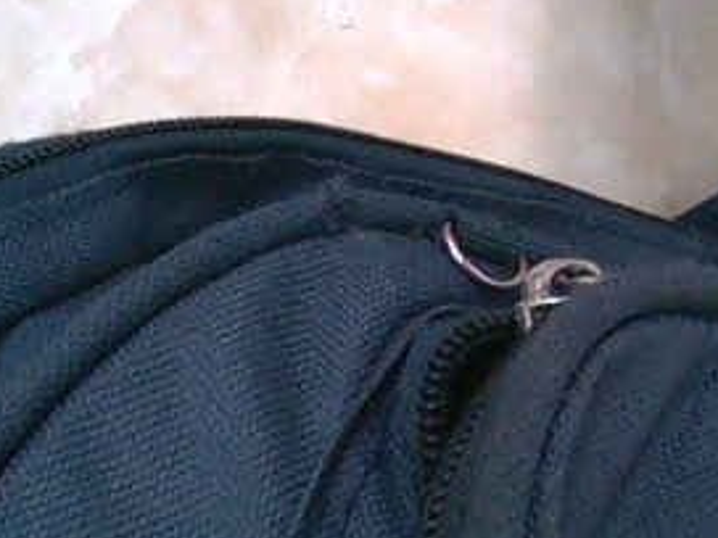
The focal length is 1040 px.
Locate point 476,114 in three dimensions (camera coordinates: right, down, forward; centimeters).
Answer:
(3.1, -4.0, 26.9)

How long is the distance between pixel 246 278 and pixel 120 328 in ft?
0.056

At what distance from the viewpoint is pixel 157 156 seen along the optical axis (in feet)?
0.523

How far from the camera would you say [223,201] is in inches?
6.43

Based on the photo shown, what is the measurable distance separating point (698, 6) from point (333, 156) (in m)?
0.196

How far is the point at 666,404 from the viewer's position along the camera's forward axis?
0.113 m

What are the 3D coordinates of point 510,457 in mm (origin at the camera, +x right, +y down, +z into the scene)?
(13, 16, 86)

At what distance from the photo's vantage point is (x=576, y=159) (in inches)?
10.88

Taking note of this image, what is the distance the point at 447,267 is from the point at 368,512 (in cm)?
4.0

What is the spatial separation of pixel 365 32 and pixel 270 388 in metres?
0.158

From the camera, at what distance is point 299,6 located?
0.856ft

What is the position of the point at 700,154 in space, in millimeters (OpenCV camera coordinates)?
(99, -33, 295)

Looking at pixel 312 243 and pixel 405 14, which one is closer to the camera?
pixel 312 243

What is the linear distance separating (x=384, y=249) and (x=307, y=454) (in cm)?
3.4

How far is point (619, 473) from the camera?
11.0cm

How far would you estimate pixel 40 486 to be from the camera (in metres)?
0.116

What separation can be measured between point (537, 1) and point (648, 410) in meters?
0.202

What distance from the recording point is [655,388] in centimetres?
11.2

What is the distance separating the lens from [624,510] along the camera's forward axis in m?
0.109
